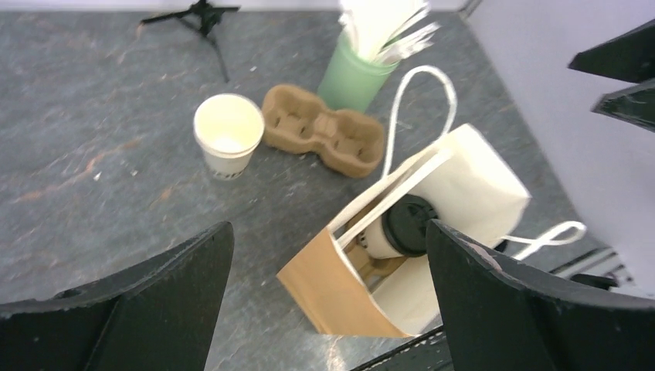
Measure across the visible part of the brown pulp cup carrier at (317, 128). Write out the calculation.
Actual span ~ 21.0 cm
Opposite edges: (262, 107), (382, 154)
Apparent span = sqrt((382 - 262)**2 + (154 - 107)**2) = 129 px
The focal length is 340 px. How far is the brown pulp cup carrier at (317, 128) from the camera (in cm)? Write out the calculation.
Depth = focal length * actual span / apparent span = 340 * 21.0 / 129 = 55.3 cm
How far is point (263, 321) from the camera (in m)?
0.481
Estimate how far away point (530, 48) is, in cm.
82.7
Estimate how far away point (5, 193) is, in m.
0.444
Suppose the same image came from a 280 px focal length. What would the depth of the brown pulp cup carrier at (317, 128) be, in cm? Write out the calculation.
Depth = focal length * actual span / apparent span = 280 * 21.0 / 129 = 45.6 cm
